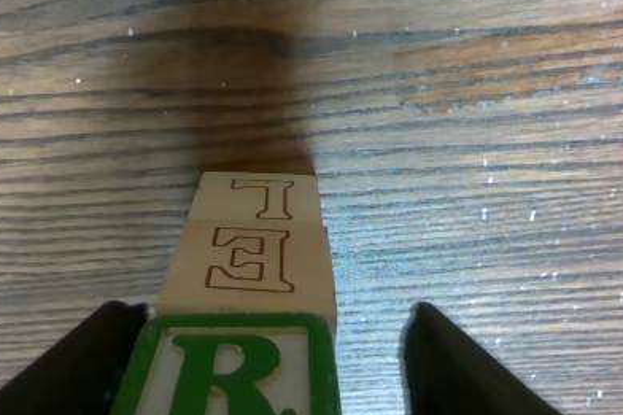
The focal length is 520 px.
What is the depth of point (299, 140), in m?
0.14
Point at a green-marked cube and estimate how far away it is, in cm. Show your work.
Pixel: (232, 372)
Edges: (126, 373), (336, 373)
Size in pixels = 336 − 126 = 210 px
True size ≈ 2.9 cm
Depth = focal length × true size / size in pixels = 520 × 2.9 / 210 = 7.2 cm
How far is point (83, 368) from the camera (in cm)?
7.1
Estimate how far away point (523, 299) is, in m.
0.15
